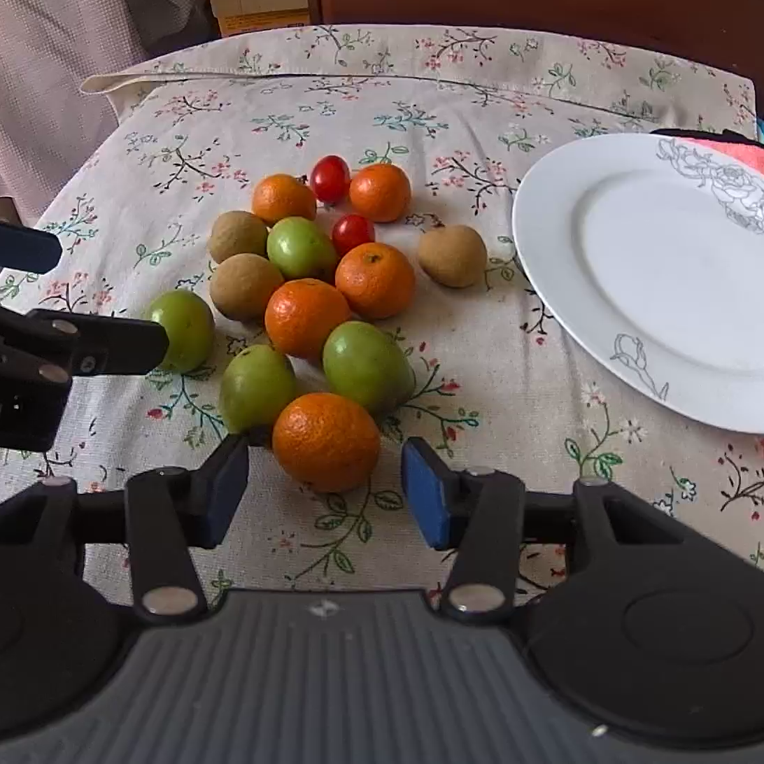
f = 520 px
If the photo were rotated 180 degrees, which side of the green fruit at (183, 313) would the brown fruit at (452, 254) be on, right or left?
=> left
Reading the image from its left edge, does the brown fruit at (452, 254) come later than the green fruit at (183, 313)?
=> yes
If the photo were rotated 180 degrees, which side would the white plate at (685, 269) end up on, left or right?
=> left
